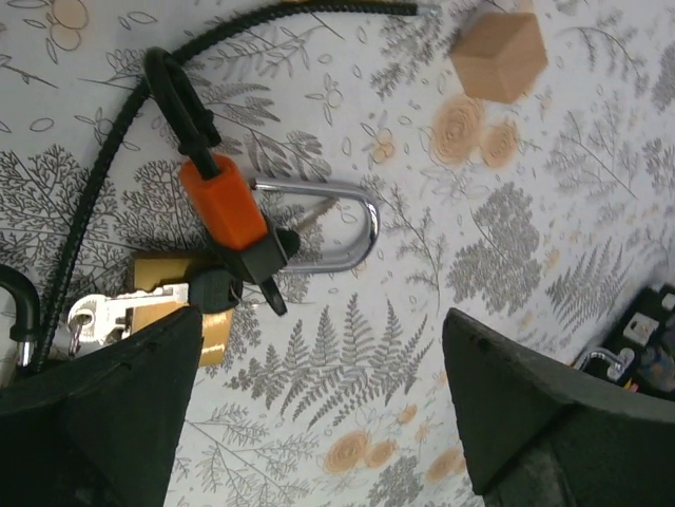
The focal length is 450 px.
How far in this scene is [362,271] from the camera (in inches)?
10.39

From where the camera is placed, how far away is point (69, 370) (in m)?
0.089

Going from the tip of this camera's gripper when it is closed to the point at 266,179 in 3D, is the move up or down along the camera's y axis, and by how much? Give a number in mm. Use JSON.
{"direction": "up", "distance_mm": 53}

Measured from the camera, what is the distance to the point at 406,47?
0.711ft

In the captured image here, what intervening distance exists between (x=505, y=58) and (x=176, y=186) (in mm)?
161

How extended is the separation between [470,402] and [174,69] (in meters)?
0.141

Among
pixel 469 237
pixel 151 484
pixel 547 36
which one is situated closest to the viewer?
pixel 151 484

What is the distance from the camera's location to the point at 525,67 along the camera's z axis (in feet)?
0.729

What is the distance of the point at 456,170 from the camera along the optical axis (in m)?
0.271

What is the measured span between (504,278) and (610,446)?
30.3 centimetres

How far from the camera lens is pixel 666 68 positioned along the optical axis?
348 mm

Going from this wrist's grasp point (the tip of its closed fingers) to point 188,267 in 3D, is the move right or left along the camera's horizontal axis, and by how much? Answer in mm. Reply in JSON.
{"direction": "left", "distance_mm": 56}

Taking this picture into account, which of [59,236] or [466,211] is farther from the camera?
[466,211]

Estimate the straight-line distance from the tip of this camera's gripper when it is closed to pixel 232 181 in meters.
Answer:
0.055

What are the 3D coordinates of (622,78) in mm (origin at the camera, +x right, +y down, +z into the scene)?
(201, -123, 324)

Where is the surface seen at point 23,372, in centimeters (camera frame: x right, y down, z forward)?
(-12.2, 4.6, 17.1)

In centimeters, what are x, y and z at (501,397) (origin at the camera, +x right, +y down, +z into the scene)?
(3.6, 3.1, 9.9)

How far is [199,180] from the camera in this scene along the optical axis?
0.157m

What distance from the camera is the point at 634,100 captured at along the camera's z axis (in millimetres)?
344

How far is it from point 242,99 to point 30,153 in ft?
0.261

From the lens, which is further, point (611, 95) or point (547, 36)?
point (611, 95)

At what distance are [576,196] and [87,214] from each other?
340 millimetres

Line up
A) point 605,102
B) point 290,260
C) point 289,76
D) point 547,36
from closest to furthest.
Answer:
1. point 289,76
2. point 290,260
3. point 547,36
4. point 605,102

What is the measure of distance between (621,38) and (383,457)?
1.147 feet

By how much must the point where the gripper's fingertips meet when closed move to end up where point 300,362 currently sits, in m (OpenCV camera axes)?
(-0.016, 0.044, 0.119)

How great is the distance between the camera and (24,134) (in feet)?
0.490

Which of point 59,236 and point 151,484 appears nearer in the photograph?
point 151,484
